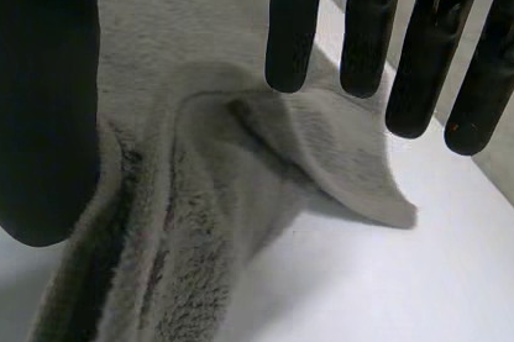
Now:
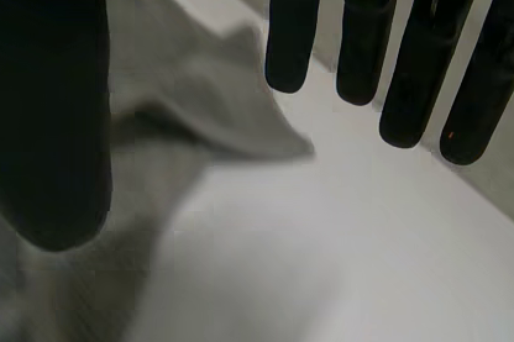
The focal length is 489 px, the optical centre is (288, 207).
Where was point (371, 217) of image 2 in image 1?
[467, 306]
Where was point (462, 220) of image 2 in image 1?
out of view
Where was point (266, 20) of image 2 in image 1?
hidden
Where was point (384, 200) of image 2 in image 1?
[482, 285]
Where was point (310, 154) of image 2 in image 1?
[410, 219]
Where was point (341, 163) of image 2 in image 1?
[441, 233]
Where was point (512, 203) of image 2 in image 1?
out of view
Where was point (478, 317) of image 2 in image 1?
out of view
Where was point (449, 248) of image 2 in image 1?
out of view
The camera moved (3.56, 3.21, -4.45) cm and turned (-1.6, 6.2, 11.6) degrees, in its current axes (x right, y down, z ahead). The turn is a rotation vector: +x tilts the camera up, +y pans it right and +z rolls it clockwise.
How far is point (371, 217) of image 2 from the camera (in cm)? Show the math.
In image 1: (467, 306)
Lens distortion: small
Without the rotation = (467, 306) rotated by (1.6, -6.2, -11.6) degrees = (423, 258)
Shift in x = 423 - 371 = 52 px
Pixels from centre = 423 - 288 = 135 px
Depth = (focal length × move right - pixels from centre × move ahead) / shift = (489 × 3.56 - 135 × (-4.45)) / 52 = (1740.84 - (-600.75)) / 52 = 2341.59 / 52 = 45.0 cm
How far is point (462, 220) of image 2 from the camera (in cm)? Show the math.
In image 1: out of view, so can't triangulate
Depth by eye ≈ 56.7 cm
